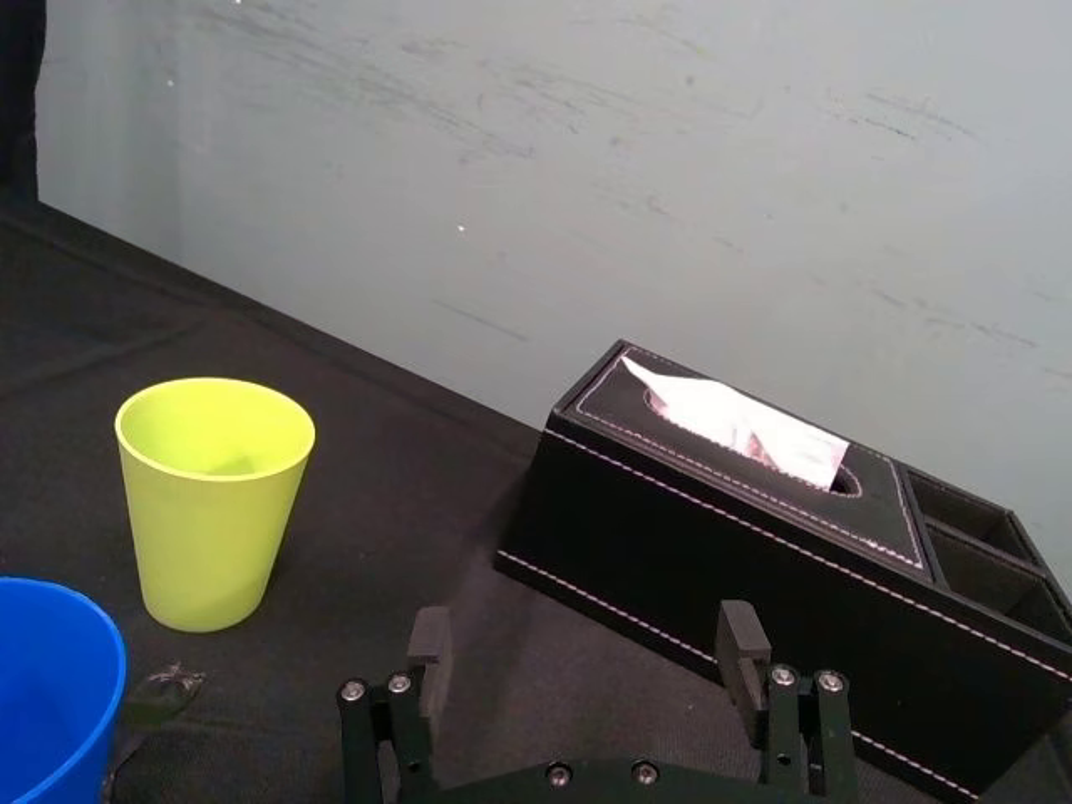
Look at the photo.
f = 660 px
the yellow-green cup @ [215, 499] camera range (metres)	0.211
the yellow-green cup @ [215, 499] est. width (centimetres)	5.6
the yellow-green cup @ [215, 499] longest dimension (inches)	3.8
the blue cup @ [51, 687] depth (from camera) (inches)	6.6
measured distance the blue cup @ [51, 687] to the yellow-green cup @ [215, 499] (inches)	2.5
